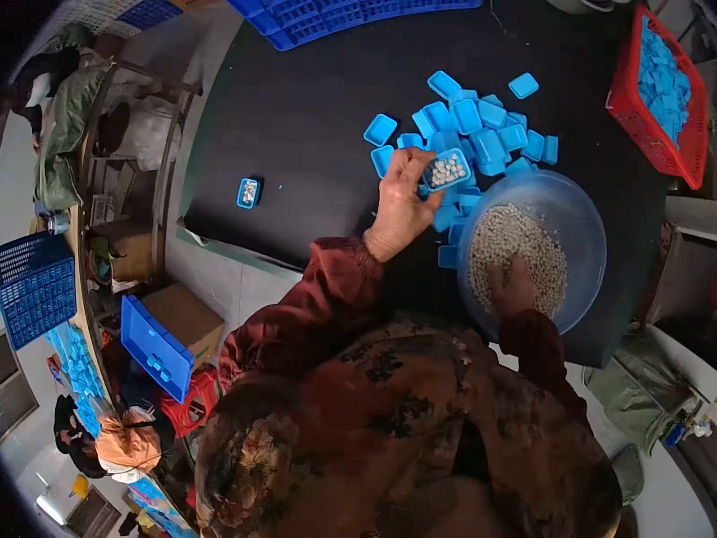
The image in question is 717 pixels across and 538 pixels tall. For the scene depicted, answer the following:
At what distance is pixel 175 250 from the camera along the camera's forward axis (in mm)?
1359

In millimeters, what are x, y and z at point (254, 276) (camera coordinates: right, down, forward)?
(-529, 33, 1326)

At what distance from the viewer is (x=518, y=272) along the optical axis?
39.9 centimetres

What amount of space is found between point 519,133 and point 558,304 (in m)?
0.34

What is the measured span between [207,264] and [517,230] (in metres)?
1.44

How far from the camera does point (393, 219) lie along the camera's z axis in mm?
290

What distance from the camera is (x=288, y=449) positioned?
0.14 metres

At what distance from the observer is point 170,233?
1359mm

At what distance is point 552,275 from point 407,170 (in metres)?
0.40

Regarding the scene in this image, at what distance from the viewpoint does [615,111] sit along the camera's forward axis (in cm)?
32.1

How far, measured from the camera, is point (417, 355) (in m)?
0.23

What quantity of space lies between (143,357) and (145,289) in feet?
1.38

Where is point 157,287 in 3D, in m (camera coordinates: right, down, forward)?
(-1.298, 0.104, 1.414)

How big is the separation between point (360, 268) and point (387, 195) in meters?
0.08

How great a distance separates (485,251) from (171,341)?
4.450 feet

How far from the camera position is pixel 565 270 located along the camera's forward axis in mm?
448

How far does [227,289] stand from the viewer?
1402 mm

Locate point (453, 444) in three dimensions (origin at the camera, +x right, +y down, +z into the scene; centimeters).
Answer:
(6.5, 12.4, 15.7)
